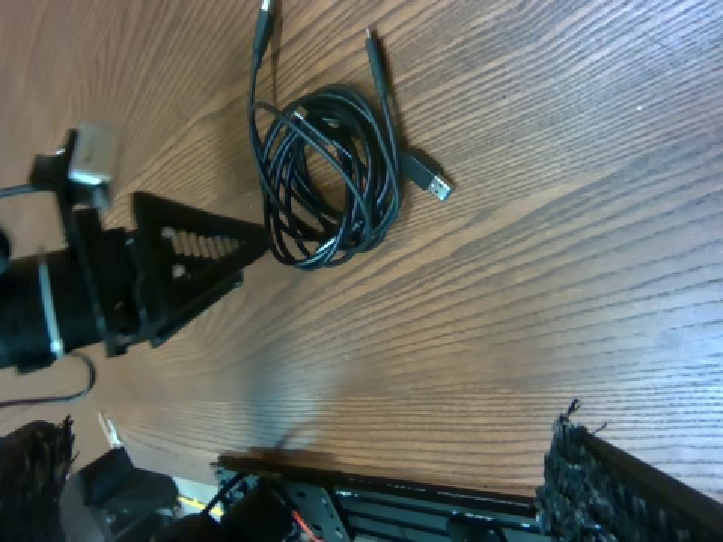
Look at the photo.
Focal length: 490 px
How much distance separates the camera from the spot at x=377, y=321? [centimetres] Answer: Somewhere near 38.3 cm.
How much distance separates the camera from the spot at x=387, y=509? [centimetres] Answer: Somewhere near 44.1 cm.
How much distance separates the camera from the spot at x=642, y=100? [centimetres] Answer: Somewhere near 23.2 cm.
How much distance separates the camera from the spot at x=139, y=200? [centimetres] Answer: Somewhere near 24.1 cm.
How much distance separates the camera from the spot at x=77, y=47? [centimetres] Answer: Somewhere near 49.2 cm.
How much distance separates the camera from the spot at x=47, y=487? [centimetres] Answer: Somewhere near 8.1 cm.
